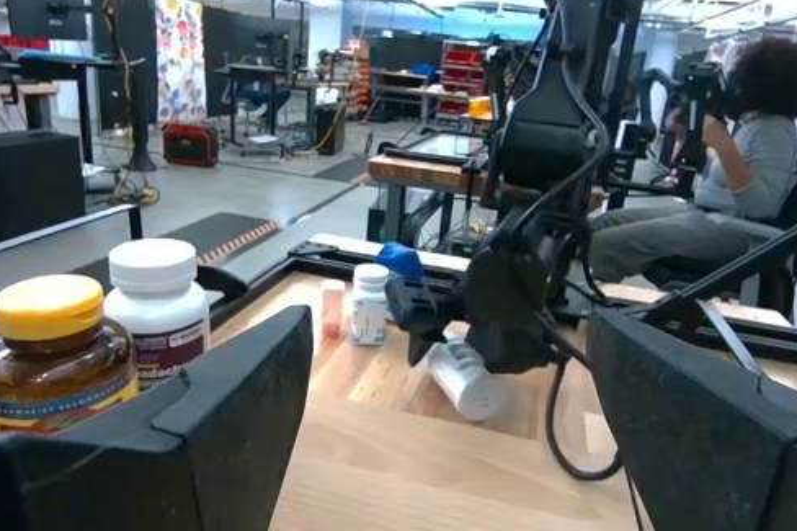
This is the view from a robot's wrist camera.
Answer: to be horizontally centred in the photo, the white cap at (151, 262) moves right.
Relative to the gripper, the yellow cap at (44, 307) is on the left.
